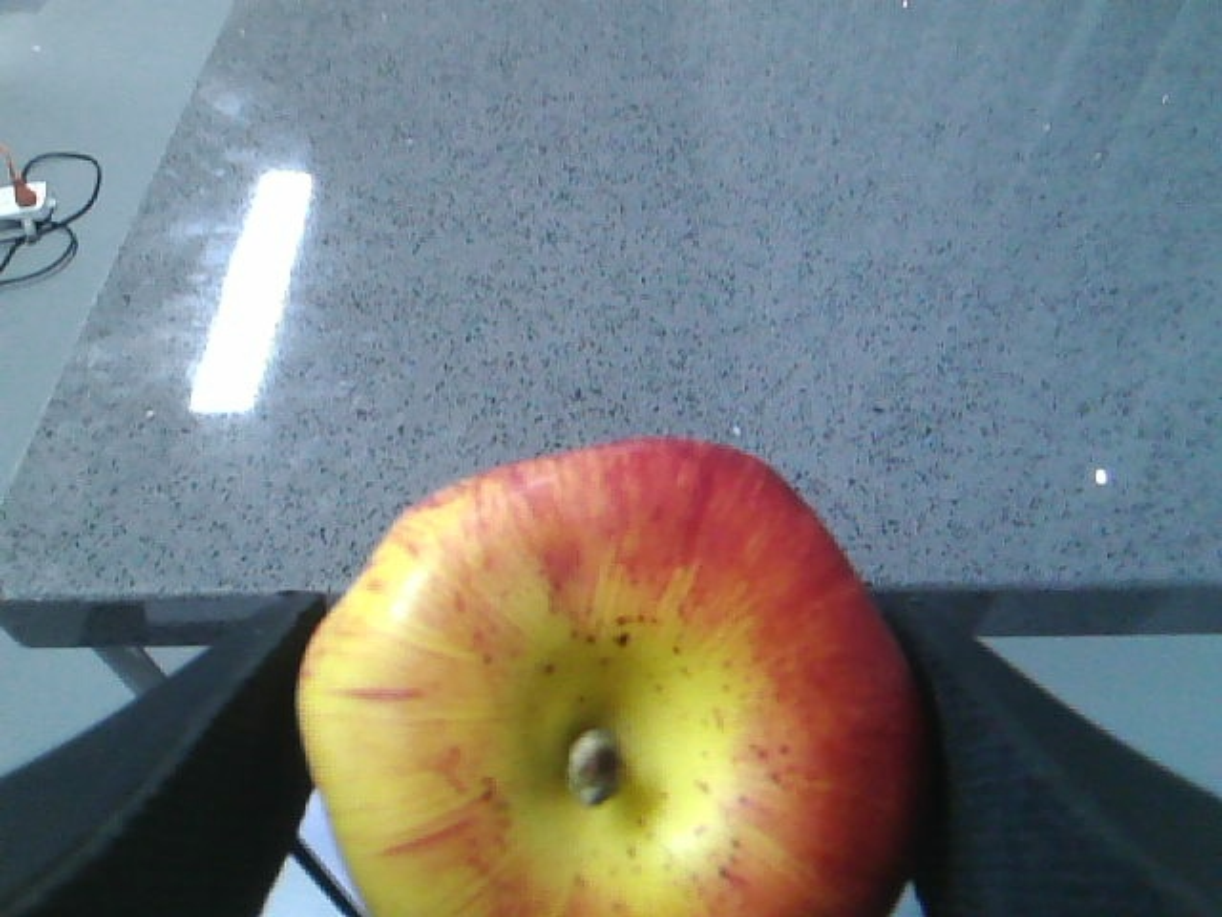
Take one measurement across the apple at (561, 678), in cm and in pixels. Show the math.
Real span: about 6.2 cm
Endpoints: (300, 678), (911, 678)
Span in pixels = 911 - 300 = 611 px
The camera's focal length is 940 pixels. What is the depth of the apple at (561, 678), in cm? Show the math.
Distance from the camera = focal length * real span / span in pixels = 940 * 6.2 / 611 = 9.5 cm
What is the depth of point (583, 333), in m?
0.413
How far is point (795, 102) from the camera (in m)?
0.534
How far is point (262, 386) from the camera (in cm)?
39.0
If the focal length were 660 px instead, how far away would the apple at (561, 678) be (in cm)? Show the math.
Distance from the camera = focal length * real span / span in pixels = 660 * 6.2 / 611 = 6.7 cm
